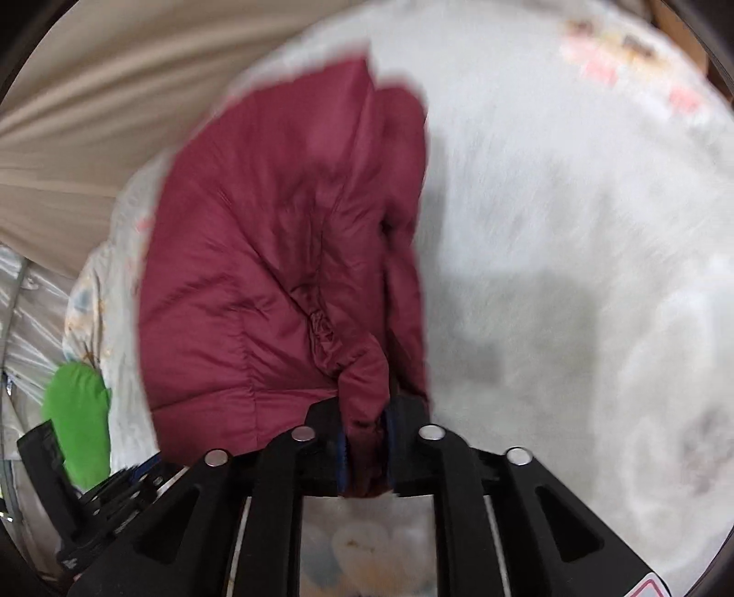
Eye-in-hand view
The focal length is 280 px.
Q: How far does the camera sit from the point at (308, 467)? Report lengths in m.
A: 0.066 m
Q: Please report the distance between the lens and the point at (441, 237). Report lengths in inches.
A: 6.8 in
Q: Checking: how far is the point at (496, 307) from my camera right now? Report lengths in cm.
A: 14.6 cm
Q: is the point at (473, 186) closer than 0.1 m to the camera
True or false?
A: False
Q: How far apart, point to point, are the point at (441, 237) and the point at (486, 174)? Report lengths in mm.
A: 59 mm
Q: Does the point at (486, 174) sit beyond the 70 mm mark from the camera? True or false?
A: True
